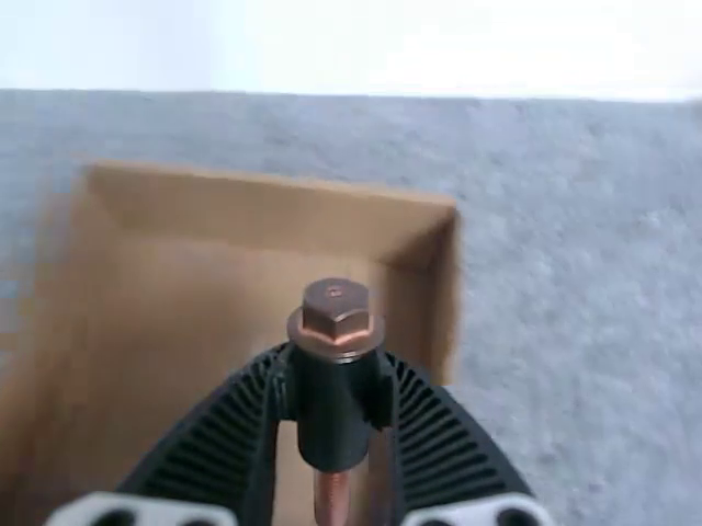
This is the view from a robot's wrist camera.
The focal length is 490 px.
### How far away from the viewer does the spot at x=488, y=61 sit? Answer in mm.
It's roughly 285 mm from the lens.

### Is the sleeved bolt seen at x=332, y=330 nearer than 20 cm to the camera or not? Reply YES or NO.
YES

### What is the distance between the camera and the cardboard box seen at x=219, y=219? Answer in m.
It's 0.236 m away.

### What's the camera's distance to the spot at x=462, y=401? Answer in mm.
It's 211 mm away.

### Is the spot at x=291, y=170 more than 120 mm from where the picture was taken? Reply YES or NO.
YES

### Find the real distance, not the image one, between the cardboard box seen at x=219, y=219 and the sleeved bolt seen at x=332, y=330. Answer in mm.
That's roughly 146 mm.

